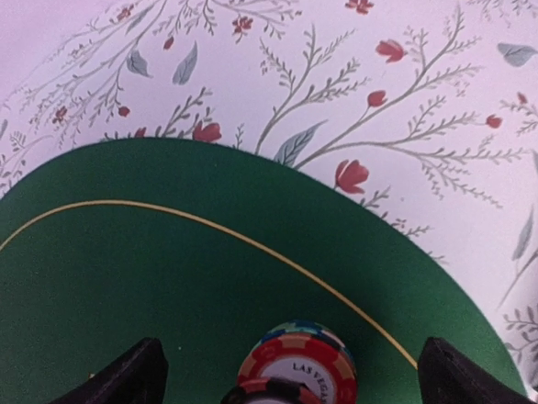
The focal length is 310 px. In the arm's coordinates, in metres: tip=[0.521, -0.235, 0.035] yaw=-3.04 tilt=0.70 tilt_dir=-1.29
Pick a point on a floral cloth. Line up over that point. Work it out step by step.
Floral cloth: at (425, 99)
Spot straight below the gripper: (292, 359)
Error right in the image ≈ 0.062 m
Error up in the image ≈ 0.108 m
Image right, in the arm's axes = (cos(yaw), sin(yaw)) = (cos(-3.04), sin(-3.04)) = (-0.995, -0.101)
Image up, in the arm's axes = (-sin(yaw), cos(yaw)) = (0.101, -0.995)
Move = error right × image right + error up × image up = 0.062 × (-0.995, -0.101) + 0.108 × (0.101, -0.995) = (-0.051, -0.114) m
New position = tip + move = (0.521, -0.235) + (-0.051, -0.114) = (0.470, -0.349) m
Length of the move = √((-0.051)² + (-0.114)²) = 0.125 m
Lined up before the move (within 0.02 m)? 0.125 ≥ 0.02, so no
